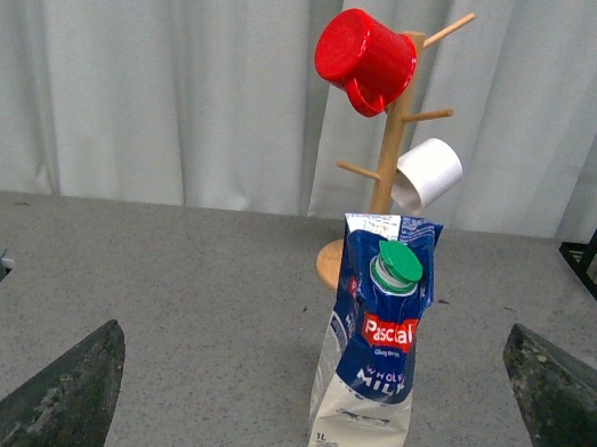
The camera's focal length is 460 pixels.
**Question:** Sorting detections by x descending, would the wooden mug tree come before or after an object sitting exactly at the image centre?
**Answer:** Before.

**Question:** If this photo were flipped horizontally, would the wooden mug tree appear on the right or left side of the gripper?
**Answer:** Left.

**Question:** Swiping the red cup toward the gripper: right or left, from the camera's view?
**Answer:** Left.

